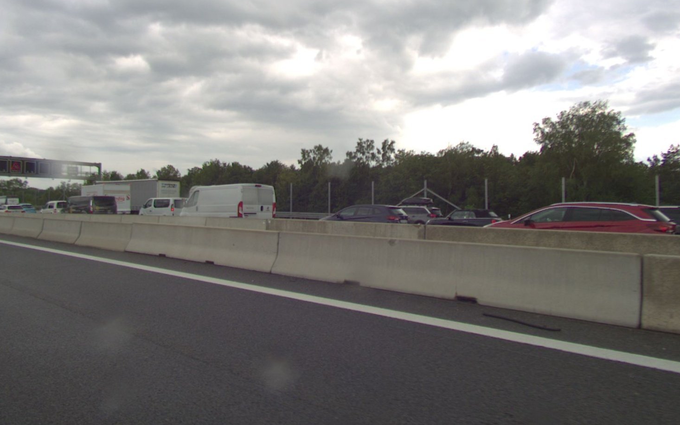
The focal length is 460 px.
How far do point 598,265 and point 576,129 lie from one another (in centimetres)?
6382

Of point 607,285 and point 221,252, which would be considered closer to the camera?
point 607,285

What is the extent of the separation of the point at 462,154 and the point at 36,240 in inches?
2529

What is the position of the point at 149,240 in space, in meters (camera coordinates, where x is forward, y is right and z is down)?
(12.12, -5.09, 0.73)

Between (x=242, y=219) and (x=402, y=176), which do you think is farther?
(x=402, y=176)

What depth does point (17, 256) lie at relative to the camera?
1152 cm

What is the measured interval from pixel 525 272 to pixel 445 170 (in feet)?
234

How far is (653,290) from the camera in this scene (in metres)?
5.40

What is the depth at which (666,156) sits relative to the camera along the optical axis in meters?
77.5

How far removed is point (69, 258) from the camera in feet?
36.6

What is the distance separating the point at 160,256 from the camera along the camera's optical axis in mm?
11458

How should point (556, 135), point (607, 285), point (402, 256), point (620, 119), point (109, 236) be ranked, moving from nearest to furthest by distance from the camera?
point (607, 285)
point (402, 256)
point (109, 236)
point (620, 119)
point (556, 135)

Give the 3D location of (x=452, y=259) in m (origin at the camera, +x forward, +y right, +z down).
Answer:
(6.85, 1.62, 0.65)

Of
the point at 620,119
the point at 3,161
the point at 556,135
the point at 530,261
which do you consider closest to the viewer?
the point at 530,261

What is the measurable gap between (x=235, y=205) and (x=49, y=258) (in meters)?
7.93

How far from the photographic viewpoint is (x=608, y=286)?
223 inches

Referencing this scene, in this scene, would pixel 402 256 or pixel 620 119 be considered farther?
pixel 620 119

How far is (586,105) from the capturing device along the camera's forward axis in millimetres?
58602

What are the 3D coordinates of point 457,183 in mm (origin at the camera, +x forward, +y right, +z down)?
(73056, 18202, -4451)

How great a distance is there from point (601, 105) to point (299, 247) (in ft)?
196

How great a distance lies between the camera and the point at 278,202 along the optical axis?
64.2 ft

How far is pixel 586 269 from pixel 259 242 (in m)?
5.93

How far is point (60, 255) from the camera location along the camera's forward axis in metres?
11.8
